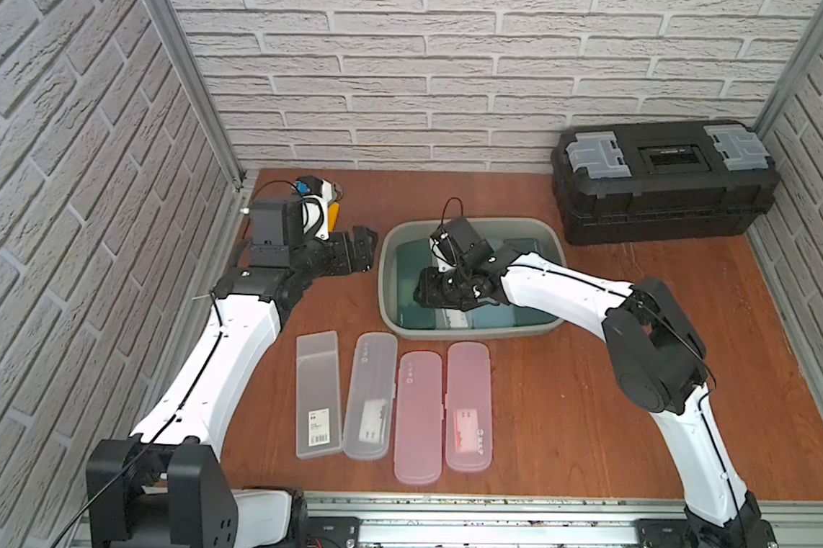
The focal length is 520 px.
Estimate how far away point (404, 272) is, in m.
1.043
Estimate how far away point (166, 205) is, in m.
0.984
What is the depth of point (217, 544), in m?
0.433
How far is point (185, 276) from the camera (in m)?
1.065
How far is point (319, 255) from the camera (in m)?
0.720
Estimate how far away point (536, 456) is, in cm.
84.2
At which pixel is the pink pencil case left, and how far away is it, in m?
(419, 443), 0.841 m
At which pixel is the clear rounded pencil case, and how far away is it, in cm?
(371, 433), 84.5 cm
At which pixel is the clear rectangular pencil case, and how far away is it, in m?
(318, 410), 0.860 m
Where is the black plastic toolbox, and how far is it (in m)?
(670, 183), 0.991 m
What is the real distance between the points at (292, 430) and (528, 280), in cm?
47.2
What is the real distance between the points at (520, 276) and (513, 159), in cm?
59.0
